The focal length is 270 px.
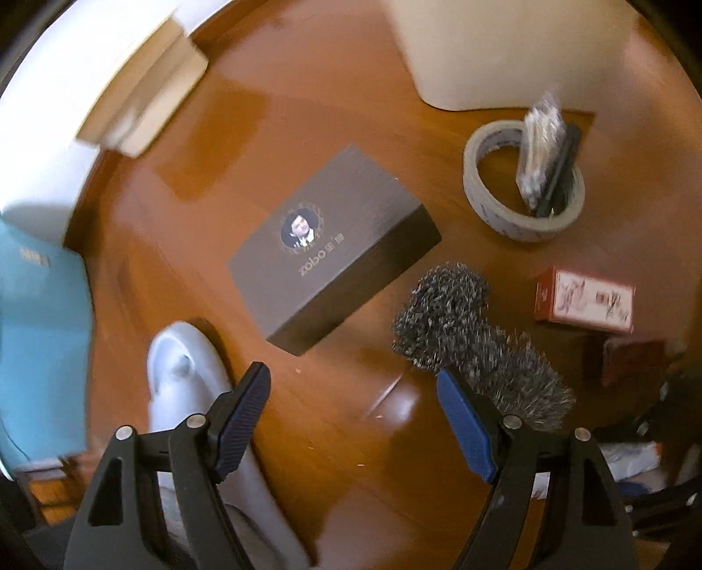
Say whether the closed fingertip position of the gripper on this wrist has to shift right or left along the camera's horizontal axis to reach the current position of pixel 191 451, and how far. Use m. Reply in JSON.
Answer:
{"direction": "left", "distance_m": 0.044}

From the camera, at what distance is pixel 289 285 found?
0.134 metres

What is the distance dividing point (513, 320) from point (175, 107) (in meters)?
0.655

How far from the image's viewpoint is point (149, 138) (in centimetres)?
37.3

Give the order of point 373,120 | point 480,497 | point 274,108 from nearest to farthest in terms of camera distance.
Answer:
1. point 480,497
2. point 373,120
3. point 274,108

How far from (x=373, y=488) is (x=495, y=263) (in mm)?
172

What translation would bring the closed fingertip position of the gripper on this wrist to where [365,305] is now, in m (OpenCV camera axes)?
(0.010, -0.030, 0.042)

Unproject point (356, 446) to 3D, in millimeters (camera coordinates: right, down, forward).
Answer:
(5, 101, 163)

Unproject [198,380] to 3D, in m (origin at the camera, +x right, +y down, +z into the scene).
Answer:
(-0.123, 0.068, 0.186)

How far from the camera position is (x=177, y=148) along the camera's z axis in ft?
1.014

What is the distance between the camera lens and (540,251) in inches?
5.43

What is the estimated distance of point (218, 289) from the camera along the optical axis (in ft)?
0.730

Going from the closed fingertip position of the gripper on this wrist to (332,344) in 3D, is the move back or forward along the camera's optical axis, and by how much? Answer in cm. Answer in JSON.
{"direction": "forward", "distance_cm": 4.7}

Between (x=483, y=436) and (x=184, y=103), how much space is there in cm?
63.0

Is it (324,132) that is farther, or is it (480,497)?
(324,132)

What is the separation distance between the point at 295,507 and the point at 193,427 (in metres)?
0.173

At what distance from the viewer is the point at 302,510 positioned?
0.555 ft

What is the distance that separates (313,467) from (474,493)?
0.119 metres

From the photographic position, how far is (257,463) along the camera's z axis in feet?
0.611

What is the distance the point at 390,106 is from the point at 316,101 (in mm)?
83

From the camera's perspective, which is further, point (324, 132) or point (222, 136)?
point (222, 136)

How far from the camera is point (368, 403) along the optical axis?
165mm

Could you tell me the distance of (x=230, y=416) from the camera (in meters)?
0.074

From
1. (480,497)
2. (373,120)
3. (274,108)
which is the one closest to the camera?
(480,497)

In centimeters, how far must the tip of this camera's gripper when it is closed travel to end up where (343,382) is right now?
4.7

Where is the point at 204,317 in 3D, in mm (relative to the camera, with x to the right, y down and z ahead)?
(-136, 19, 225)

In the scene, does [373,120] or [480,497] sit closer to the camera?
[480,497]
